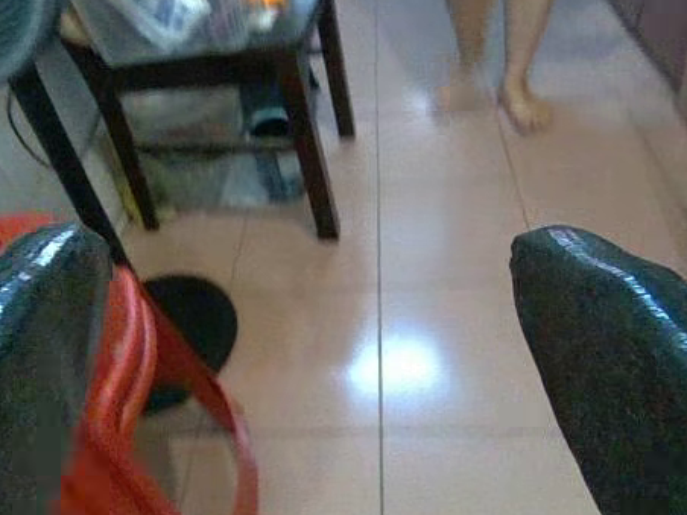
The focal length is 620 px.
The z-distance from the camera to the point at (163, 41) is 91.2 cm.
From the point at (364, 401) to the point at (256, 465) it is 19.7 cm.
Between the point at (575, 424) and the point at (315, 3), the greater distance from the camera belongs to the point at (315, 3).
The camera is separated from the point at (94, 511) by 53.2 cm.
In terms of distance to the camera, between the point at (256, 465) and the point at (613, 333) the larger belongs to the point at (256, 465).
The depth at the point at (364, 401) is 95.4 cm.
The vector from the point at (94, 511) to the point at (163, 41) has a length of 67.1 cm.
